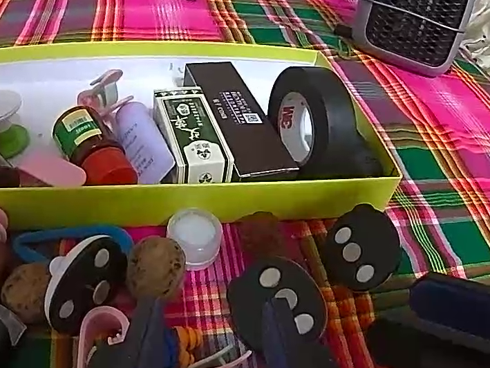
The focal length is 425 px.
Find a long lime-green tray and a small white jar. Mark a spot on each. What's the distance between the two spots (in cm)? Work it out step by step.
Long lime-green tray: pixel (149, 198), depth ≈ 20.5 cm
Small white jar: pixel (194, 235), depth ≈ 20.4 cm
Gap in the image plane ≈ 2.8 cm
Depth gap = 20.5 - 20.4 = 0.1 cm
Total distance = √(gap in the image plane² + depth gap²) = √(2.8² + 0.1²) = 2.8 cm
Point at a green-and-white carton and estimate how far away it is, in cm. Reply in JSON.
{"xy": [194, 136], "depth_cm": 22.8}
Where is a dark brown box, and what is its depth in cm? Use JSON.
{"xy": [236, 122], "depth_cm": 25.0}
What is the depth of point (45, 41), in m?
0.359
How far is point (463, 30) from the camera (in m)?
0.362
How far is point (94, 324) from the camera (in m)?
0.168
